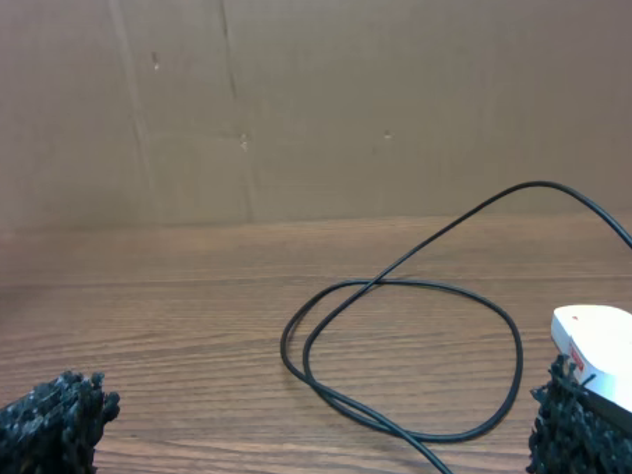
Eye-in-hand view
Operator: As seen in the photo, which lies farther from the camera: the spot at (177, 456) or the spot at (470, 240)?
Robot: The spot at (470, 240)
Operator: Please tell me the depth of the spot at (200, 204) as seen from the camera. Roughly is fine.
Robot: 658 mm
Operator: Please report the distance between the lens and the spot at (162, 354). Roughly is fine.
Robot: 403 mm
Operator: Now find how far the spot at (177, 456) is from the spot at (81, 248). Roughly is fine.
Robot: 414 mm
